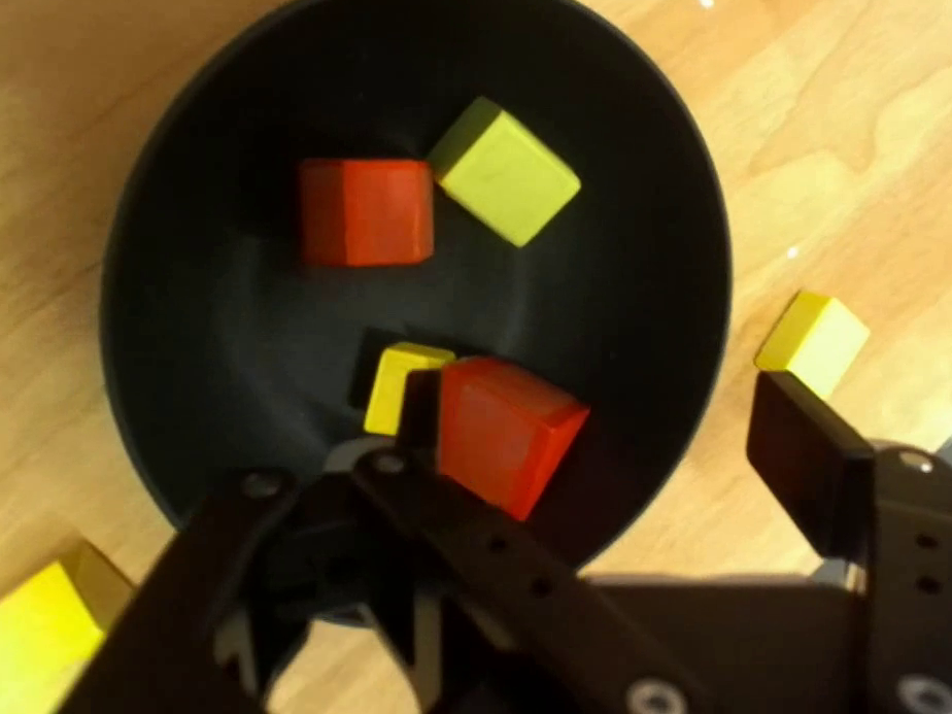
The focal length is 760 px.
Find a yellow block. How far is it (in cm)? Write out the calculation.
Position in the image: (820, 334)
Edges: (779, 321), (847, 367)
Span in pixels = √((847 - 779)² + (367 - 321)²) = 82 px
Physical span ≈ 3.4 cm
Distance from the camera = focal length · physical span / span in pixels = 760 · 3.4 / 82 = 31.5 cm
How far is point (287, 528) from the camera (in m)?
0.106
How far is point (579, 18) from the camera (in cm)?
18.8
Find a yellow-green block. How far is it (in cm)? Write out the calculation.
Position in the image: (499, 171)
Edges: (451, 127), (550, 219)
Span in pixels = √((550 - 451)² + (219 - 127)²) = 135 px
Physical span ≈ 4.1 cm
Distance from the camera = focal length · physical span / span in pixels = 760 · 4.1 / 135 = 23.1 cm
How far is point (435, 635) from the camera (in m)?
0.101
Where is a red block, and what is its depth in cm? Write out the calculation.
Position in the image: (367, 197)
Edges: (302, 212), (432, 212)
Span in pixels = 432 - 302 = 130 px
Physical span ≈ 3.6 cm
Distance from the camera = focal length · physical span / span in pixels = 760 · 3.6 / 130 = 21.0 cm
